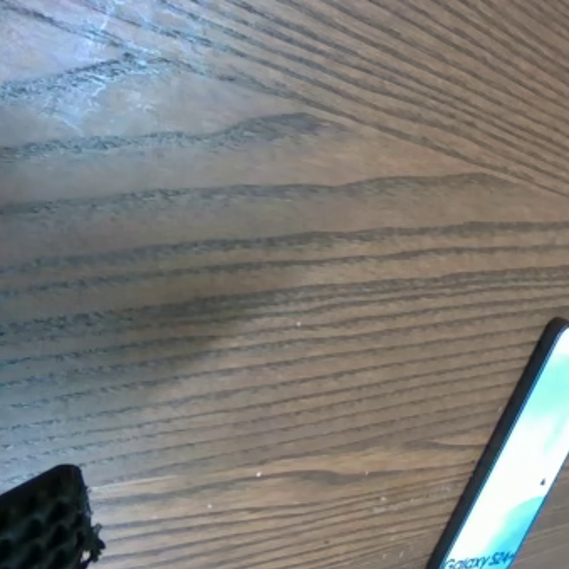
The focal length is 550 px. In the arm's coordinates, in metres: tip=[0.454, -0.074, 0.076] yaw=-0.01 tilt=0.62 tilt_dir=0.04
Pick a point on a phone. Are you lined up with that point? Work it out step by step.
Phone: at (532, 452)
Where the gripper would land if it went straight down: (185, 322)
Gap right in the image ≈ 0.173 m
Gap up in the image ≈ -0.123 m
Image right, in the arm's axes = (cos(yaw), sin(yaw)) = (cos(-0.01), sin(-0.01)) = (1.000, -0.010)
Image up, in the arm's axes = (-sin(yaw), cos(yaw)) = (0.010, 1.000)
Move = gap right × image right + gap up × image up = 0.173 × (1.000, -0.010) + (-0.123) × (0.010, 1.000) = (0.172, -0.125) m
New position = tip + move = (0.454, -0.074) + (0.172, -0.125) = (0.626, -0.199) m
Length of the move = √(0.172² + (-0.125)²) = 0.213 m
Lined up (within 0.02 m)? 0.213 ≥ 0.02, so no
